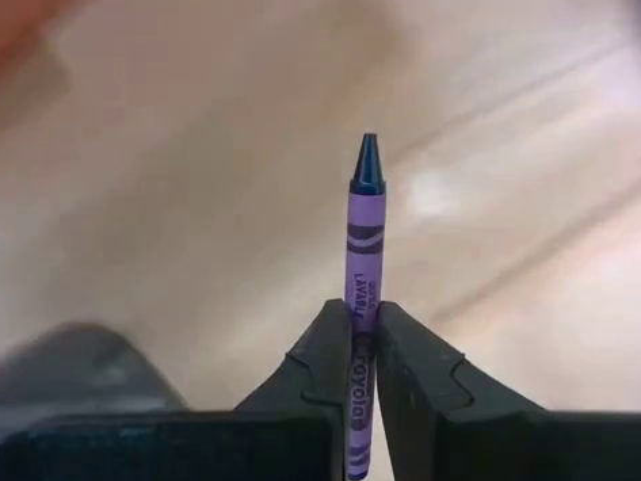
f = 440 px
Say which is nearer to the lens: the purple crayon at 367,228 or the spot at 191,122.
purple crayon at 367,228
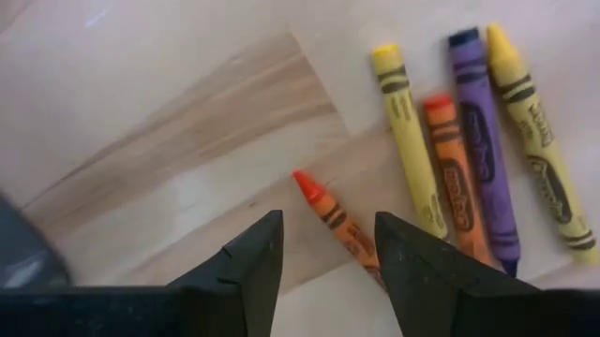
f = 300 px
Say which is nearer to the lens: the spot at 261,63 or the spot at 23,279.
spot at 261,63
